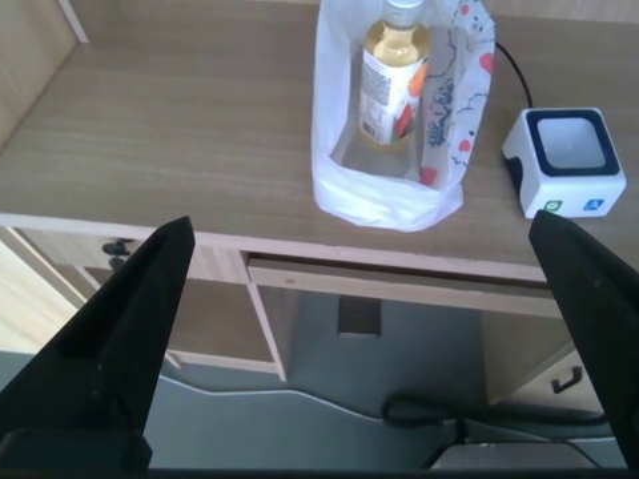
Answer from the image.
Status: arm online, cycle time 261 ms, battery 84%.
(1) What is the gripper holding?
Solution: Nothing
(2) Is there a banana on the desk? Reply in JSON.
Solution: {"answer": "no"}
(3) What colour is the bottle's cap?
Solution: The bottle's cap is white.
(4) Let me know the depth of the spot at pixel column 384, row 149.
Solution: about 516 mm
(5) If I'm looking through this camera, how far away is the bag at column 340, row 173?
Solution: about 390 mm
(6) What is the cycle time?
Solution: 261 ms
